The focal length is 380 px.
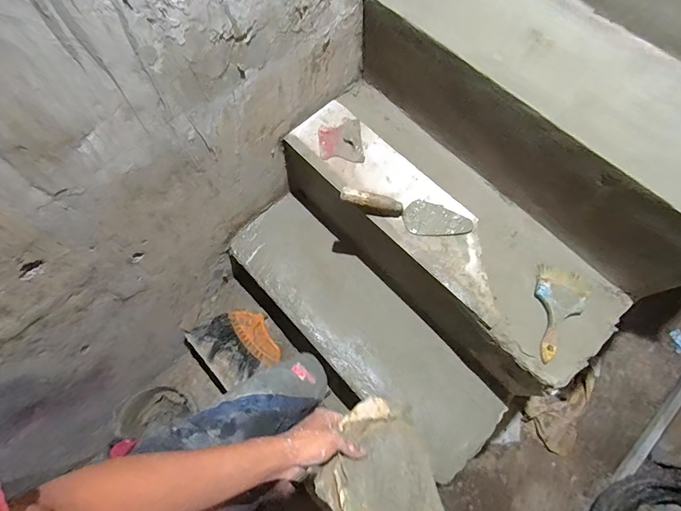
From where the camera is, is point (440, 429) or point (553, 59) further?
point (440, 429)

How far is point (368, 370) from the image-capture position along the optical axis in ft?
3.33

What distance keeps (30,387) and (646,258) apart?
1.42 metres

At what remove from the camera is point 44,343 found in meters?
0.90

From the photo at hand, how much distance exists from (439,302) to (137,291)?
79.8cm

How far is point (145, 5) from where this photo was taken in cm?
54.5

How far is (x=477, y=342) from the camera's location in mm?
923

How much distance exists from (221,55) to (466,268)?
64.5cm

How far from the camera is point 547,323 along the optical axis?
0.80 m

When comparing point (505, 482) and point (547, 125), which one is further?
point (505, 482)

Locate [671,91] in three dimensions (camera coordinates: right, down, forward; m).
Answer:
(0.623, -0.309, 0.724)

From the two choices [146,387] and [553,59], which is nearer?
[553,59]

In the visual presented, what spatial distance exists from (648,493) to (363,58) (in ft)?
6.21

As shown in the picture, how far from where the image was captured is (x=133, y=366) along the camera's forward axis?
4.202 feet

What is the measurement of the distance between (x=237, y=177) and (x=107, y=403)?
0.93 m

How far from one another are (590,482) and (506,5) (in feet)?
5.79

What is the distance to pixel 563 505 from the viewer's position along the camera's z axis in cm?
150.9

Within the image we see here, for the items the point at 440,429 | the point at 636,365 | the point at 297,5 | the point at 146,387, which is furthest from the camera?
the point at 636,365

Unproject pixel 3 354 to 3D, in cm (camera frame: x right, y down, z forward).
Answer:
(-72.5, 21.2, 82.4)

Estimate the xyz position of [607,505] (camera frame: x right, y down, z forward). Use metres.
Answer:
(0.996, 0.932, 1.430)

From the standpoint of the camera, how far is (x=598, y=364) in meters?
1.84

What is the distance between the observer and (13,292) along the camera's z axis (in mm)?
726

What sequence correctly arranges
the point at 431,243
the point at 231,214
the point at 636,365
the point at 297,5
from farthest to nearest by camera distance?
the point at 636,365 > the point at 231,214 > the point at 431,243 > the point at 297,5
